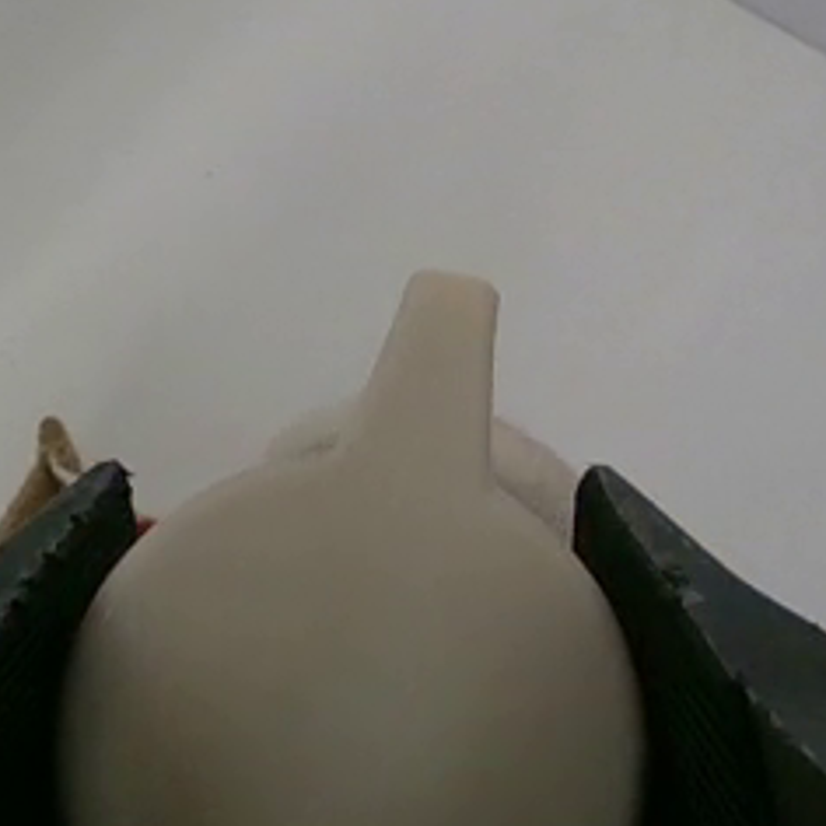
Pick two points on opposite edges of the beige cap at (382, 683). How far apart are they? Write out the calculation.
Physical size ≈ 4.4 cm
Edge pixels: (64, 800), (603, 602)
Size in pixels = √((603 - 64)² + (800 - 602)²) = 574 px
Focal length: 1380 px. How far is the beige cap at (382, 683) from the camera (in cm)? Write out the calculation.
Depth = focal length · physical size / size in pixels = 1380 · 4.4 / 574 = 10.6 cm
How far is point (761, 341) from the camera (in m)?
0.506
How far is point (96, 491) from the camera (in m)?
0.135
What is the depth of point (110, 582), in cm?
11.1
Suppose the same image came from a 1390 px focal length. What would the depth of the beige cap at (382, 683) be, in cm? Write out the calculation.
Depth = focal length · physical size / size in pixels = 1390 · 4.4 / 574 = 10.7 cm
